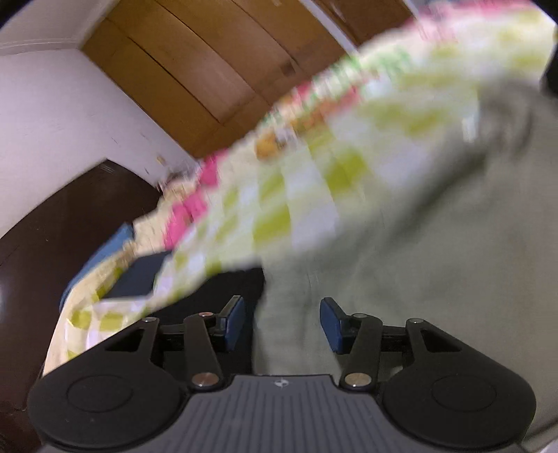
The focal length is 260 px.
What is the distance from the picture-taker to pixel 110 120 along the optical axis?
4.868ft

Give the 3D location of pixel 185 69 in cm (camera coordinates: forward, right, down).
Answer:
(174.5, -81.5, -146.3)

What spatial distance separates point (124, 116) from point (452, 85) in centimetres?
222.0

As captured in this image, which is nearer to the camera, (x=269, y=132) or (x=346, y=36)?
(x=269, y=132)

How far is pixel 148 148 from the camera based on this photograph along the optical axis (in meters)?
1.734

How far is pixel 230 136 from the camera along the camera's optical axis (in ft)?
6.948

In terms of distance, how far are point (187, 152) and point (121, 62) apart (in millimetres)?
1171

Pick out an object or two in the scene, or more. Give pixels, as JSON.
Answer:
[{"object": "pale grey-green pants", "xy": [419, 251]}, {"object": "white wall", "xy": [52, 98]}]

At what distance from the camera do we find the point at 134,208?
3.662ft

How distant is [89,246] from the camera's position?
2.623 feet

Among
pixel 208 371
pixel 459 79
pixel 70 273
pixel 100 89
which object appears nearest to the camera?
pixel 208 371

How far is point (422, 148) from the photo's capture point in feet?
0.658

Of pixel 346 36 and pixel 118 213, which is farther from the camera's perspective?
pixel 346 36

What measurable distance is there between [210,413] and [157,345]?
0.045m

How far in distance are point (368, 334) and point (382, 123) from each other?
0.332 meters

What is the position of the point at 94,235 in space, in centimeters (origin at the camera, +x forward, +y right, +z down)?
(85.0, -75.1, -2.5)

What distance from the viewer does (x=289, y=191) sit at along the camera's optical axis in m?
0.346

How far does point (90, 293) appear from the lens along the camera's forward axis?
0.496 meters
